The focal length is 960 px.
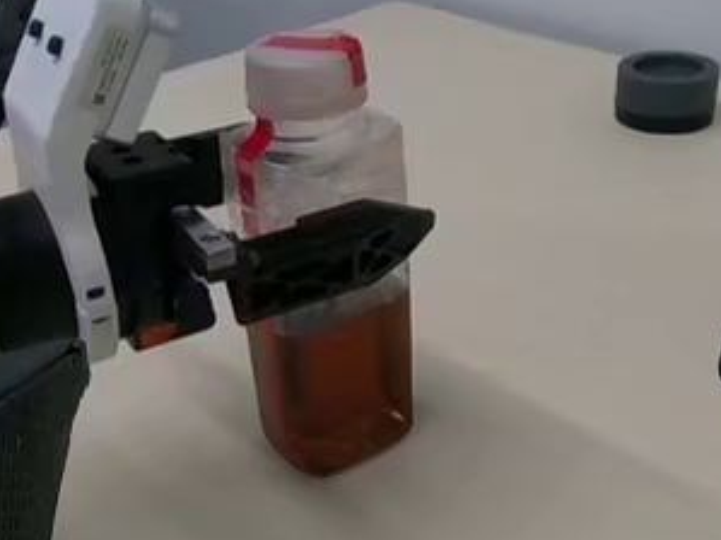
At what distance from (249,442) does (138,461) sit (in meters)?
0.044

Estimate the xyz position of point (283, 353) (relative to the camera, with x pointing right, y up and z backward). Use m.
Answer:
(-0.027, -0.029, -0.327)

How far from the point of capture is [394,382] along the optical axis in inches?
13.89

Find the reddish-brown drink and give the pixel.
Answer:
(336, 379)

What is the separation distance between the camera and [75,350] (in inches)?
3.85

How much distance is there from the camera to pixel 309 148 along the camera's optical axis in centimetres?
29.2

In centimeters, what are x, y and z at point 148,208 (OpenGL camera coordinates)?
(-6.2, 1.8, -27.5)

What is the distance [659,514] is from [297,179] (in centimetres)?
17.3

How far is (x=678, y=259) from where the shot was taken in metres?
0.476

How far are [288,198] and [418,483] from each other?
124 millimetres

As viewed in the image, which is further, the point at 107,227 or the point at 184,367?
the point at 184,367

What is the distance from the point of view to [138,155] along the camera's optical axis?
0.919 feet

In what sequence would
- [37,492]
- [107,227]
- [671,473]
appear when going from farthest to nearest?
[671,473] → [107,227] → [37,492]

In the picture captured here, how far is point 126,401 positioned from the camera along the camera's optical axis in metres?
0.394

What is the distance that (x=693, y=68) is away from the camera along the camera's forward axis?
2.033 feet

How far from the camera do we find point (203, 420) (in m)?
0.385

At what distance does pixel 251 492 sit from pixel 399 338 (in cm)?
8.0
